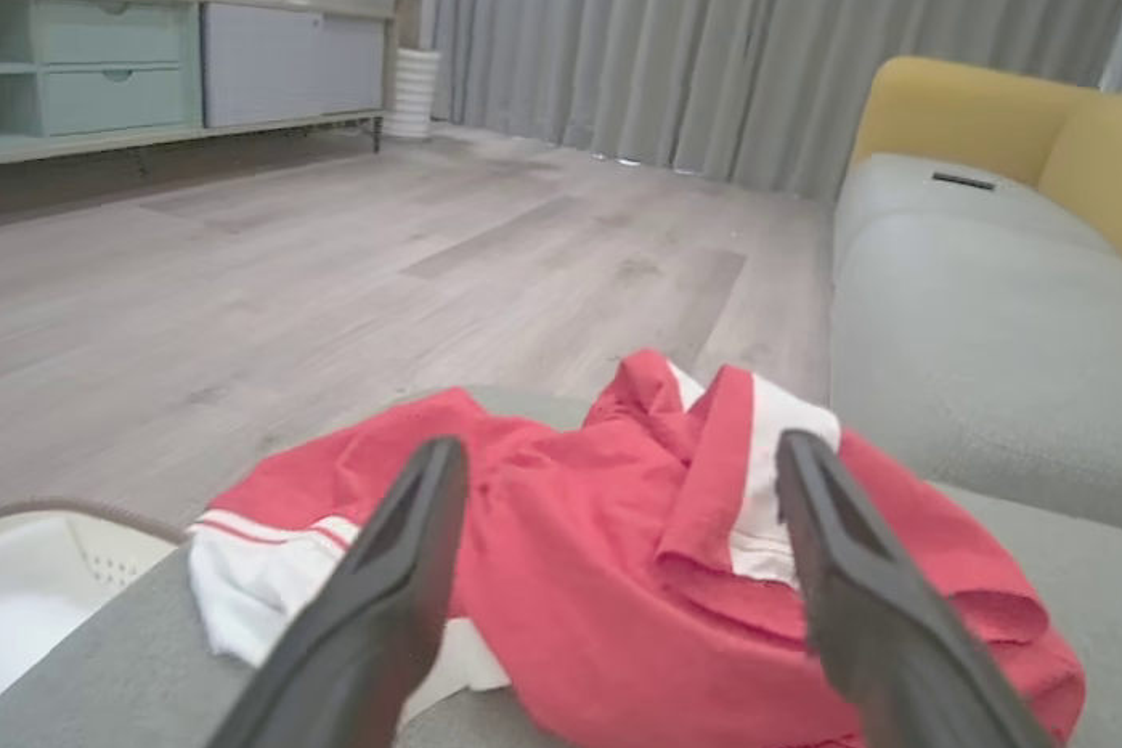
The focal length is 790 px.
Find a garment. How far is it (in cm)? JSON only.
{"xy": [625, 594], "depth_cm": 24.9}
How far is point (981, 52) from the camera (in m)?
3.342
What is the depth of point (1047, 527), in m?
0.459
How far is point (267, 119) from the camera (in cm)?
233.2
